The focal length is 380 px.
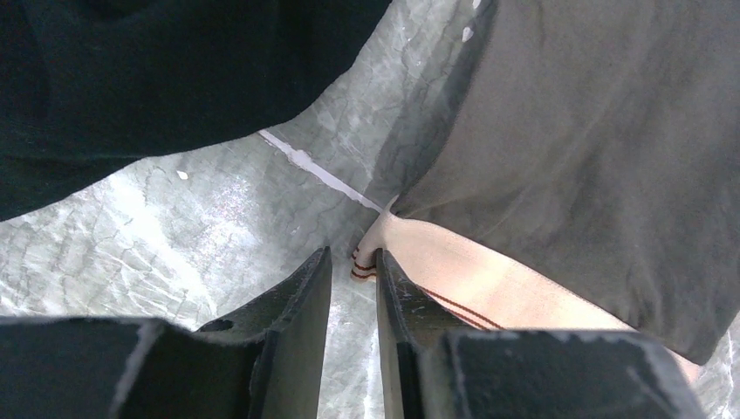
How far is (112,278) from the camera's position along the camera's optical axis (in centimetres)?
14.1

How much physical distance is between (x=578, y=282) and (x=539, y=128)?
75mm

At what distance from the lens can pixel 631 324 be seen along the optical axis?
178mm

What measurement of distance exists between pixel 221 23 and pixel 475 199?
0.338 feet

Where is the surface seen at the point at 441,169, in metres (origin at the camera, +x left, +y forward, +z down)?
(-0.026, 0.132, -0.015)

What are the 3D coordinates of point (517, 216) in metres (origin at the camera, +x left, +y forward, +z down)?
(-0.060, 0.153, 0.002)

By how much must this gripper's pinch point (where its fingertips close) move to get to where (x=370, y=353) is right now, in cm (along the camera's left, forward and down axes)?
(-0.7, 2.6, 4.9)

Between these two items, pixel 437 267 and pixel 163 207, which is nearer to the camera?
pixel 163 207

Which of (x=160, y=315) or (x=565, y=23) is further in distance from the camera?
(x=160, y=315)

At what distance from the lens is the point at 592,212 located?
0.16 metres

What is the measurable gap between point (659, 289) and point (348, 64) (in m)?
0.18

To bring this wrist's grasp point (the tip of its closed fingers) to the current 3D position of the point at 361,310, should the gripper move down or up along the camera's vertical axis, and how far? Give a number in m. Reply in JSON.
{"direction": "down", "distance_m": 0.026}

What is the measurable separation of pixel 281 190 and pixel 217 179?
0.02m

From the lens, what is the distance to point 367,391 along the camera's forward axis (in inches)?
7.27

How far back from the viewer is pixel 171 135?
0.322ft

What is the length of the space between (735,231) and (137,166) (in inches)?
10.15

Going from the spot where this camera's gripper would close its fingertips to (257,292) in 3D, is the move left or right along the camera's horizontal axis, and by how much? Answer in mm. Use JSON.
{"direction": "left", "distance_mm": 39}

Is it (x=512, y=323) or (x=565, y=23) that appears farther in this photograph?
(x=512, y=323)

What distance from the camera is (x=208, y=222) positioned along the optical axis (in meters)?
0.14

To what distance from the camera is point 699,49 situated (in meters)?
0.14

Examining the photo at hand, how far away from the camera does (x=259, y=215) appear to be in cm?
14.2

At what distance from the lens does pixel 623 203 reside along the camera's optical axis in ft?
0.53

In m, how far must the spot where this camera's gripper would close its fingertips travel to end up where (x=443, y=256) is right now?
0.04

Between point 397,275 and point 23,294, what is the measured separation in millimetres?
139

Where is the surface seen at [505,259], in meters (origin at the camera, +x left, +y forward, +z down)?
(-0.057, 0.155, 0.020)
